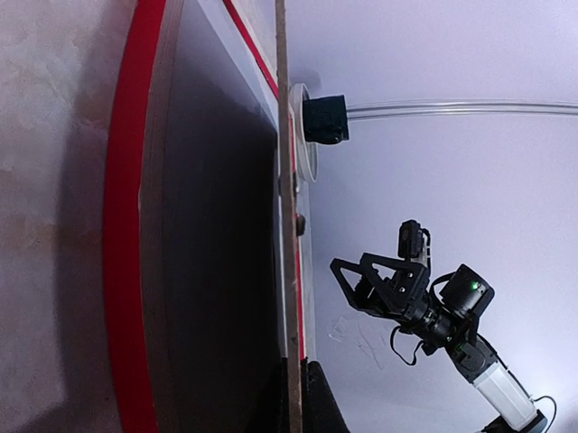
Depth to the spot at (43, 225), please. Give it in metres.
approximately 0.082 m
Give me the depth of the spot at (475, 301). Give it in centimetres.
approximately 38.0 cm
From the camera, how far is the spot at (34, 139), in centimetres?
approximately 7.8 cm
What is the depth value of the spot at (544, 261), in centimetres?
approximately 61.8 cm
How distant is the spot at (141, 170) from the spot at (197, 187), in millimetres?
approximately 57 mm
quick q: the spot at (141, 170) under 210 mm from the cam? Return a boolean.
true
